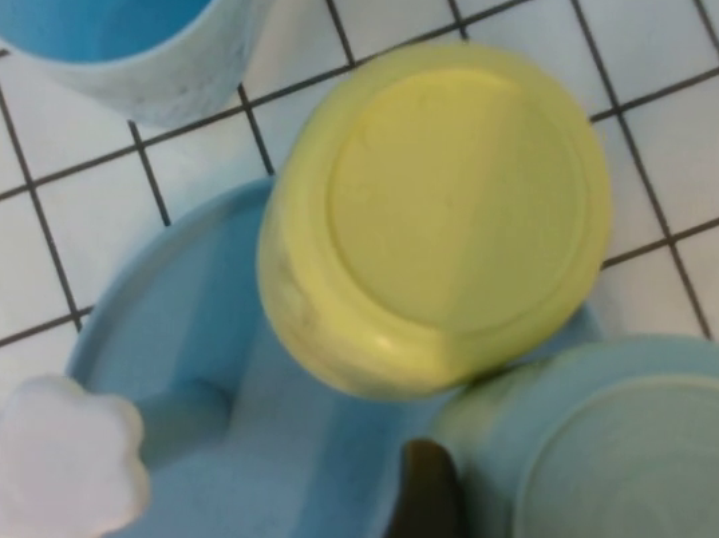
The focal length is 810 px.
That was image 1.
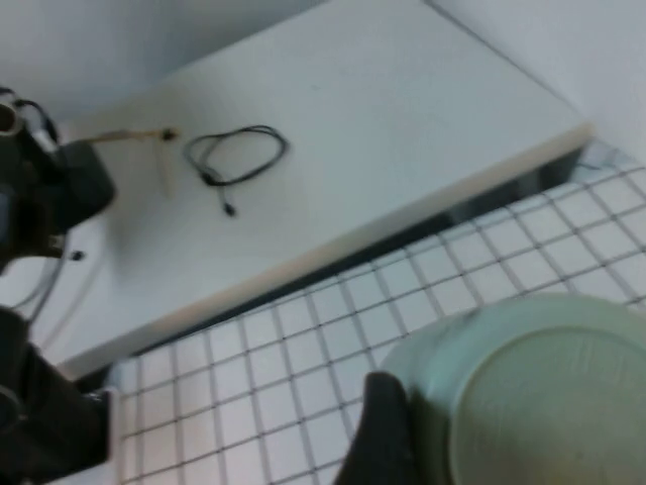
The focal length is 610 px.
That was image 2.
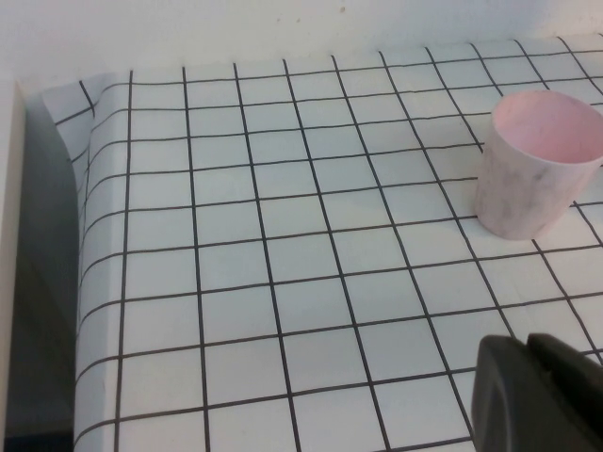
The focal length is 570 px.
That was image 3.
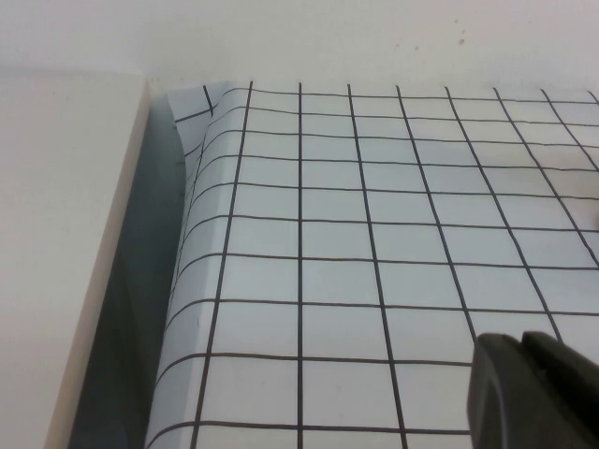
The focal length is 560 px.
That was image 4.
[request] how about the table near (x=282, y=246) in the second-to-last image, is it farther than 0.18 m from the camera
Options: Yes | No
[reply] Yes
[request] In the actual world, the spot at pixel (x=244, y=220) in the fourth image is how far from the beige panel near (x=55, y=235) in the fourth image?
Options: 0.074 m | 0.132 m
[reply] 0.132 m
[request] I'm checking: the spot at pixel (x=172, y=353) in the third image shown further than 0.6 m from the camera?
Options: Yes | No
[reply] No
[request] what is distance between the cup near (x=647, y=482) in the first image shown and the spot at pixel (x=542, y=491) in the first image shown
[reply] 0.013 m.
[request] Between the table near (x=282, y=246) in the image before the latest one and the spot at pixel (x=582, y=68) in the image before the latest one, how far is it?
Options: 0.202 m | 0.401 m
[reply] 0.401 m
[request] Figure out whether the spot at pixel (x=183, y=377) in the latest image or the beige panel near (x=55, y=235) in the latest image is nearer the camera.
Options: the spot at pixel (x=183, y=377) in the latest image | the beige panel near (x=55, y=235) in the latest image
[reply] the spot at pixel (x=183, y=377) in the latest image
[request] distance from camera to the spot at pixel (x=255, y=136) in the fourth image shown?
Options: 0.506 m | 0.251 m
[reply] 0.506 m
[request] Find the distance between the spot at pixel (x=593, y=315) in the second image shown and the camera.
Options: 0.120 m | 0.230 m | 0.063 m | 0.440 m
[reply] 0.120 m
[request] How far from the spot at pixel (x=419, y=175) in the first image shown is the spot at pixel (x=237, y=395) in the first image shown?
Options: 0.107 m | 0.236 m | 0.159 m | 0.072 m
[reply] 0.159 m
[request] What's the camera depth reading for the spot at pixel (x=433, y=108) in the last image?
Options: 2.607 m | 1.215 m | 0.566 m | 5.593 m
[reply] 0.566 m
